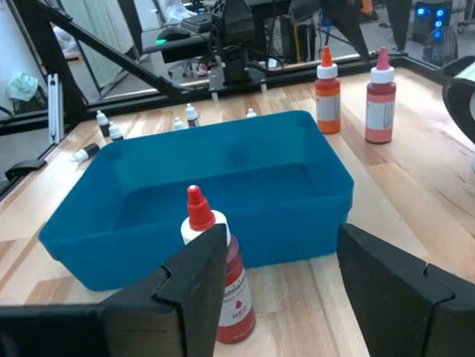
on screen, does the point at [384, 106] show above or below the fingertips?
above

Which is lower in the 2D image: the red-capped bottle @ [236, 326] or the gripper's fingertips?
the red-capped bottle @ [236, 326]

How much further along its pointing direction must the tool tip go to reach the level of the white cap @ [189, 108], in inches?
approximately 16.6 inches

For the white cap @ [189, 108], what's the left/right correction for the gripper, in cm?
left 10.6 centimeters

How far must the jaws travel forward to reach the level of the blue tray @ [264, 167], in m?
approximately 0.307 meters

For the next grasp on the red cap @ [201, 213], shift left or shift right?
left

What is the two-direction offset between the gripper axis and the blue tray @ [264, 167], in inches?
right 0.4 inches; down 3.1 inches

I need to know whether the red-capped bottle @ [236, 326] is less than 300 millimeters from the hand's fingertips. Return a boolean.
true

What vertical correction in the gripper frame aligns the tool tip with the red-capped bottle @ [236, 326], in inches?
down 4.4 inches

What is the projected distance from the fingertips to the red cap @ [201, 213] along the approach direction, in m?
approximately 0.049 meters

